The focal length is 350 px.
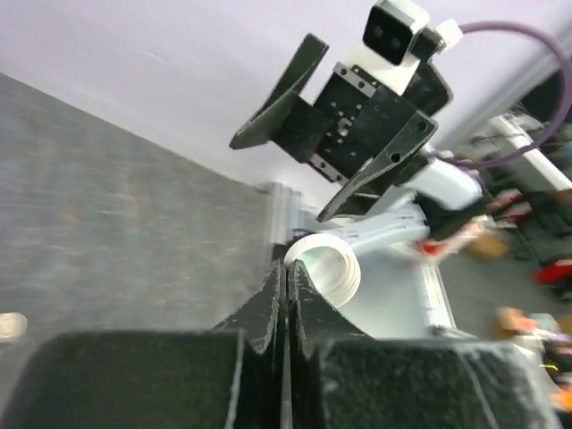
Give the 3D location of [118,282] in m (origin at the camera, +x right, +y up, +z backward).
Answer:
(-0.281, -0.109, -0.566)

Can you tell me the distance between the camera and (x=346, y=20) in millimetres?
649

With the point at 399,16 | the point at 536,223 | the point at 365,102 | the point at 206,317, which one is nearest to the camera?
the point at 399,16

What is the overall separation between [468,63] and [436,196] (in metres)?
0.339

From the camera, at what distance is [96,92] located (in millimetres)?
762

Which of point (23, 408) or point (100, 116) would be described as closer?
point (23, 408)

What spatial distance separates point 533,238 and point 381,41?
4.041 metres

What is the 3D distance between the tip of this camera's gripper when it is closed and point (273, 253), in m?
0.631

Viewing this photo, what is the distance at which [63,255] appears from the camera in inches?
21.54

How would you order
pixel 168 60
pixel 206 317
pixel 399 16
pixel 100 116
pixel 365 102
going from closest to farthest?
pixel 399 16 < pixel 365 102 < pixel 206 317 < pixel 168 60 < pixel 100 116

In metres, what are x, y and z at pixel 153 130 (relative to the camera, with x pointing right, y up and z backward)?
(-0.323, 0.200, -0.815)

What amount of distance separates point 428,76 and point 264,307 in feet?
1.071

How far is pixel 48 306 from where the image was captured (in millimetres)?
495

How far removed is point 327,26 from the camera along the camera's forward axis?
0.658m

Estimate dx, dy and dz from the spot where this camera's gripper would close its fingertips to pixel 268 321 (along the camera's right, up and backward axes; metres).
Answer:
(-0.004, -0.006, 0.069)

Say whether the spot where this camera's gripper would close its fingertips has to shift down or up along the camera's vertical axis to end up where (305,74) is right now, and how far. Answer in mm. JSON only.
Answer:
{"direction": "up", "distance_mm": 140}

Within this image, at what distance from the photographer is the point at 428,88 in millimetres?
345

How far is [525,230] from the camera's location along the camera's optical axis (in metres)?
3.596

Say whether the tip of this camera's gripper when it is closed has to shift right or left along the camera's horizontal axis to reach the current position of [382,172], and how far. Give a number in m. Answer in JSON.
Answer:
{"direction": "right", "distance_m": 0.075}

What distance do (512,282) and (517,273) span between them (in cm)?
24.6

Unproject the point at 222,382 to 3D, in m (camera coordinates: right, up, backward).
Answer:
(-0.006, -0.015, -0.032)

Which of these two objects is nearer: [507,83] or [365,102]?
[365,102]

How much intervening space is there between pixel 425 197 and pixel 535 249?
3.645 m

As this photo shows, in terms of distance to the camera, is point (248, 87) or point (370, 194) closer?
point (370, 194)

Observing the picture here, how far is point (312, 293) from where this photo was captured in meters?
0.099

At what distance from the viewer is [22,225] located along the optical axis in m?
0.540

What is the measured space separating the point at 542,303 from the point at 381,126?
3652 millimetres
